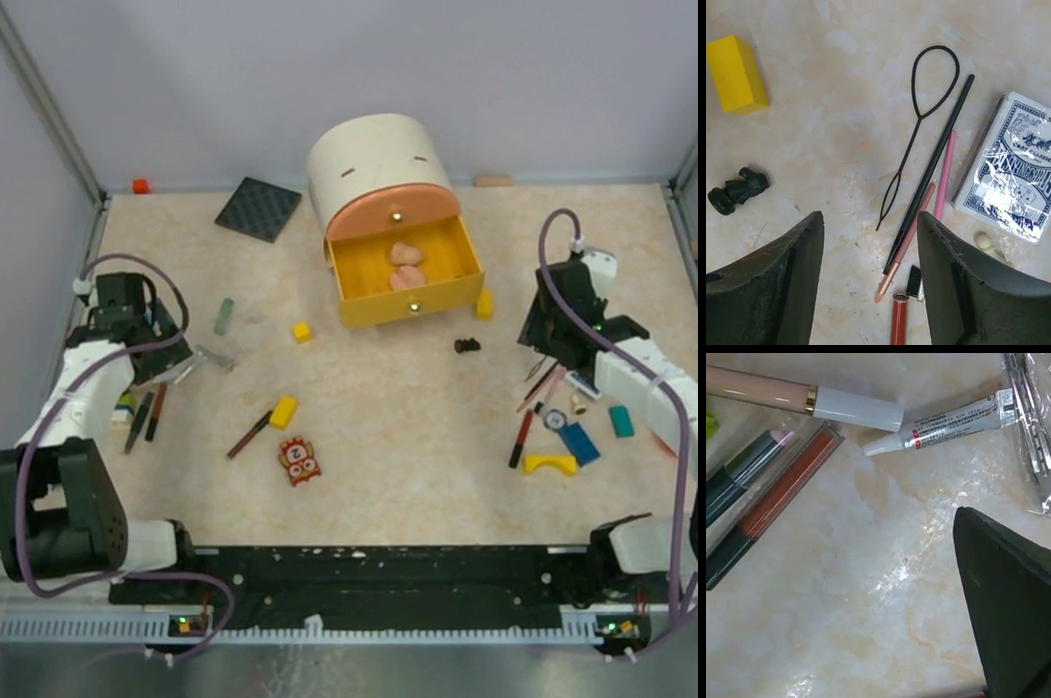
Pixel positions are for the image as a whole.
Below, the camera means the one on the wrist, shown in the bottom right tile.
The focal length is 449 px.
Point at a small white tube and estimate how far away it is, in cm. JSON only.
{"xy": [942, 424], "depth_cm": 20.0}
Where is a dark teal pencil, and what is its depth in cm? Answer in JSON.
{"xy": [735, 480], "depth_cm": 20.4}
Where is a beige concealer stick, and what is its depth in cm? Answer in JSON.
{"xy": [782, 395], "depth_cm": 19.5}
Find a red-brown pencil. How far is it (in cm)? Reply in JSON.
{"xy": [776, 502], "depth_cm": 21.1}
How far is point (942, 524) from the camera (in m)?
0.23
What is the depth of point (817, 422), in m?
0.21
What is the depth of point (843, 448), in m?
0.21
